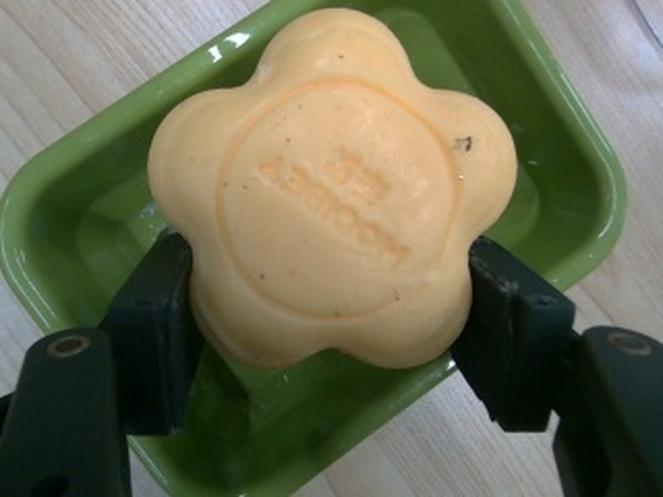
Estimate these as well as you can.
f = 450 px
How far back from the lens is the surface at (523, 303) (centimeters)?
7.0 cm
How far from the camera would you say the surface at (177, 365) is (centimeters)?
6.9 cm
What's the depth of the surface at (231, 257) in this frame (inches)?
2.6 in
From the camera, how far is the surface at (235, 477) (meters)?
0.096 m
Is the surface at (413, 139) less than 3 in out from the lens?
yes
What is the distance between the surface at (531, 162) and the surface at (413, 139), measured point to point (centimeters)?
6.9 cm
